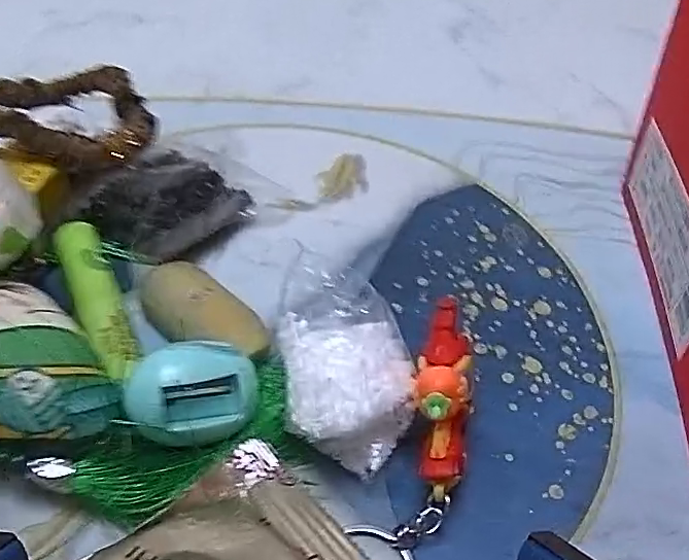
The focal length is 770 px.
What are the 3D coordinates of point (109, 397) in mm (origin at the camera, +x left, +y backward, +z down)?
(66, -208, 33)

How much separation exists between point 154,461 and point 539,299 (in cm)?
15.6

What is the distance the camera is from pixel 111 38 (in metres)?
0.41

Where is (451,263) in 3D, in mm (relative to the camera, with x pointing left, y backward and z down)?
(-41, -297, -7)

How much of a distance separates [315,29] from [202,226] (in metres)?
0.20

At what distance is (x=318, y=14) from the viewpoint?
0.44 metres

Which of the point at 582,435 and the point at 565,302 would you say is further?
the point at 565,302

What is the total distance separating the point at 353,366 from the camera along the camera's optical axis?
0.710 feet

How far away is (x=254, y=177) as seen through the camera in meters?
0.33

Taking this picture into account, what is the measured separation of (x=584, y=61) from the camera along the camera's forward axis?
1.410 feet

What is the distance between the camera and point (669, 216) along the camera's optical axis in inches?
11.16

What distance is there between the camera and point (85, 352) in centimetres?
21.1

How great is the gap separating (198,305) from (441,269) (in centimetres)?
9.7

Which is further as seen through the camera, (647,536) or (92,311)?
(92,311)

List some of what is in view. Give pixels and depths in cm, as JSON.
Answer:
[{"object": "orange keychain", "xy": [442, 401], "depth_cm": 20.9}, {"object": "teal oval gadget", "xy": [192, 393], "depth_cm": 21.7}, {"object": "blue mat", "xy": [529, 309], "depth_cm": 28.2}]

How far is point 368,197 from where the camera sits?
0.32m

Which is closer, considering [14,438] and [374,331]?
[14,438]

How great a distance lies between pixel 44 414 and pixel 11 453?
0.02m
